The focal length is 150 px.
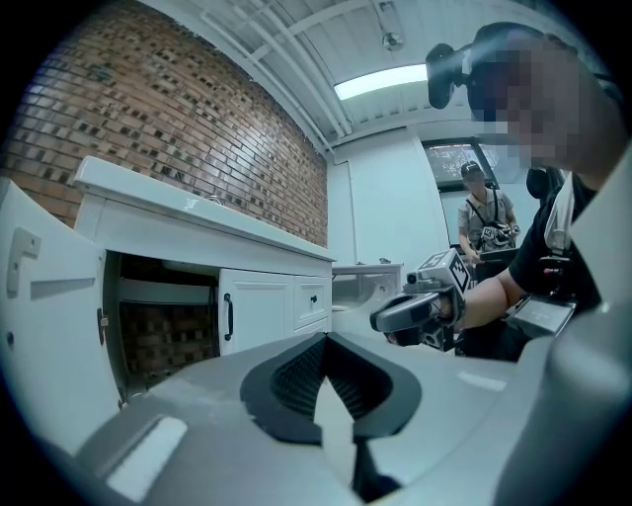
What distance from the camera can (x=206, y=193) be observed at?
0.68 metres

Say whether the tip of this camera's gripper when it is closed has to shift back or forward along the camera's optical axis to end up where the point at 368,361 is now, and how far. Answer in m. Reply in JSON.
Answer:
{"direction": "back", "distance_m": 0.045}

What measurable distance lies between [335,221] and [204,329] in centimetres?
171.1

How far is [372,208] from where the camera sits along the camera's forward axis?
1669 mm

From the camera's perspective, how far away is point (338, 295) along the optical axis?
1677mm

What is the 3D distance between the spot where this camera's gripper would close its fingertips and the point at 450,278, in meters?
0.20

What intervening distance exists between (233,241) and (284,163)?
1.22 meters

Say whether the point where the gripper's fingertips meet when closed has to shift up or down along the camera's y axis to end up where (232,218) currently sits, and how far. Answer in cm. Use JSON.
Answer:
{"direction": "up", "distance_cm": 14.3}

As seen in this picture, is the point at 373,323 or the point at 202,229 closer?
the point at 373,323

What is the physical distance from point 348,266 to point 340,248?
2.162ft

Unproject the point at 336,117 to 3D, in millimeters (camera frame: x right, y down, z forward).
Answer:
(246, -1893, 1616)

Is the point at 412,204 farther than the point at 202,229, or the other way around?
the point at 412,204

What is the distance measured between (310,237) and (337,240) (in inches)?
15.91

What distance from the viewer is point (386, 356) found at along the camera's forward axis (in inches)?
2.62

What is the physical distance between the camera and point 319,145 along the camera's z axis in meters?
1.92

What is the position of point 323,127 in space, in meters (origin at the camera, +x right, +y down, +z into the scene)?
(0.077, -1.932, 1.874)

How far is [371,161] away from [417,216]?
985 mm

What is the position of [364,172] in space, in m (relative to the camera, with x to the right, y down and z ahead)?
(0.617, -1.090, 1.788)

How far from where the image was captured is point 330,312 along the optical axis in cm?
84.2

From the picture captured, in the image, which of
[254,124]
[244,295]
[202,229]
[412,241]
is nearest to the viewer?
[202,229]

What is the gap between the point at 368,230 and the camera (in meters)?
1.65

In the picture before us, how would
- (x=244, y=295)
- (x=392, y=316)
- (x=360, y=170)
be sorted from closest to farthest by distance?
1. (x=392, y=316)
2. (x=244, y=295)
3. (x=360, y=170)

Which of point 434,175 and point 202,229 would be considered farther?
point 434,175

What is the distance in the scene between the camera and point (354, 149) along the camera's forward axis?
192.8 centimetres

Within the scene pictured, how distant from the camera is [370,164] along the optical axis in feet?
5.79

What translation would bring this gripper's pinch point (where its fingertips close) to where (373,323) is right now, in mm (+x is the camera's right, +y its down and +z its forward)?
(66, 39, 72)

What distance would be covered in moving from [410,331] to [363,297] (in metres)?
1.36
